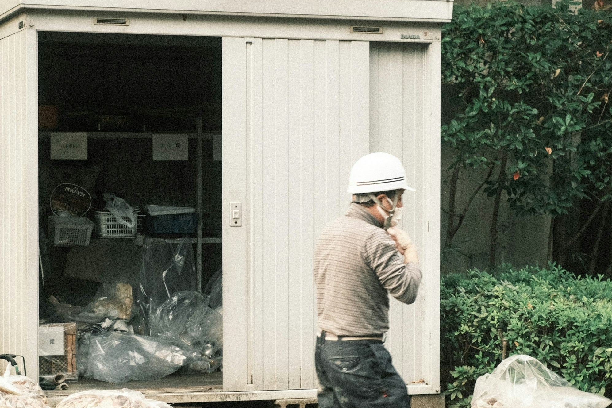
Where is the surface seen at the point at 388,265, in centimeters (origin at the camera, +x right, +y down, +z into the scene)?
(40, 30, 600)

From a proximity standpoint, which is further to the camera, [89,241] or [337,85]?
[89,241]

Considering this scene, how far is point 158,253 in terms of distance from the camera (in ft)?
35.7

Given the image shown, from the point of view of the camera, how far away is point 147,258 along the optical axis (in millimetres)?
10801

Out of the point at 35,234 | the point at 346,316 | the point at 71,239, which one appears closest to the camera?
the point at 346,316

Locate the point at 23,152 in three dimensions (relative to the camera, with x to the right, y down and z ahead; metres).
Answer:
(-1.80, -0.33, 7.66)

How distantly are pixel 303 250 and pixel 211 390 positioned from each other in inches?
45.1

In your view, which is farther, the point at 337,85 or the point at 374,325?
the point at 337,85

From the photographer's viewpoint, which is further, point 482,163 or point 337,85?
point 482,163

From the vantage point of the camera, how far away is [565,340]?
27.1ft

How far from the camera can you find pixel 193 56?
1167cm

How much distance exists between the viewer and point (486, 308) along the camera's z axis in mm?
8929

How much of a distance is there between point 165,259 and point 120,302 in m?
0.86

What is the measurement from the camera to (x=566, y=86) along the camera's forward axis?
37.5ft

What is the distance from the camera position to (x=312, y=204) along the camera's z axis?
8328 mm

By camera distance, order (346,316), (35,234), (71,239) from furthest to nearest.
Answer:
(71,239)
(35,234)
(346,316)

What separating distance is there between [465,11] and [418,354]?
12.8 feet

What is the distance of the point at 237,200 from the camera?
26.8 feet

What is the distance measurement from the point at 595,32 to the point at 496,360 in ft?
13.0

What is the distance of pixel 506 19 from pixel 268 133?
380 cm

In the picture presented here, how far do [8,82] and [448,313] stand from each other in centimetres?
367

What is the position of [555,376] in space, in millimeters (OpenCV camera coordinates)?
(1526, 1060, 7531)

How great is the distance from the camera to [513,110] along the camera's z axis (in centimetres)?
1114
